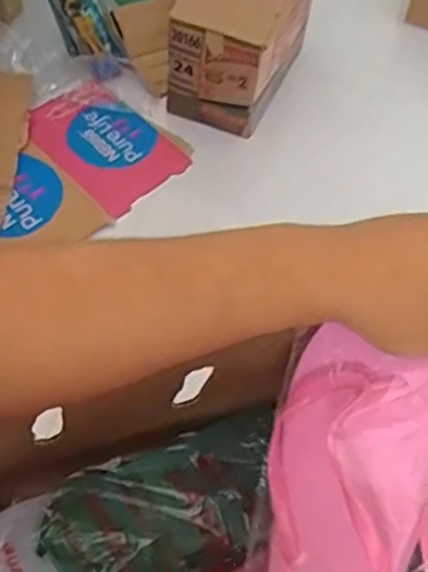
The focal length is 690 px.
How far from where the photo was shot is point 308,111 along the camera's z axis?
2.288m

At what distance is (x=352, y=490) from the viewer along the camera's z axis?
0.347 metres

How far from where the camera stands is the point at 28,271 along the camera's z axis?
0.306 m

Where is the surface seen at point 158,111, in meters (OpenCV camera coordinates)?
(-0.126, -0.392, 1.573)

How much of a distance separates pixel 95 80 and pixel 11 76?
187mm

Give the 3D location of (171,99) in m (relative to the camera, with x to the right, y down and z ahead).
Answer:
(-0.096, -0.415, 1.562)

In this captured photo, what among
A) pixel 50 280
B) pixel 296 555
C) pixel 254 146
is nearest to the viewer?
pixel 50 280

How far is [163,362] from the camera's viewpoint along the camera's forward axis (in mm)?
322

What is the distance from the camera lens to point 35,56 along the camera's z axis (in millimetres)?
1574

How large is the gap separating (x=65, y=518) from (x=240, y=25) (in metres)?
1.176

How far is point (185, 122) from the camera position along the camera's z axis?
1658 millimetres

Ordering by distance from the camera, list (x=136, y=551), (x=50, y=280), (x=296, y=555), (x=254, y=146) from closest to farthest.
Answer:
1. (x=50, y=280)
2. (x=296, y=555)
3. (x=136, y=551)
4. (x=254, y=146)

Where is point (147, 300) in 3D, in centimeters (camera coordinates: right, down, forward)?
(-3.0, 0.6, 31.0)

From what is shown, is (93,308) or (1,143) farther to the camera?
(1,143)

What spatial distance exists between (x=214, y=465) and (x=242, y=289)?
0.234m

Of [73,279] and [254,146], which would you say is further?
[254,146]

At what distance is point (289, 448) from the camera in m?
0.391

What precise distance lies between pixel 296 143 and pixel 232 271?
199.4cm

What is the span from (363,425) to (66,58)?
55.65 inches

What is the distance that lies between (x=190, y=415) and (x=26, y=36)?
1.311 m

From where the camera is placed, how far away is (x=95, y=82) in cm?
158.1

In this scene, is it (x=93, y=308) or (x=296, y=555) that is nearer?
(x=93, y=308)

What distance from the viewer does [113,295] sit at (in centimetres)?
30.8
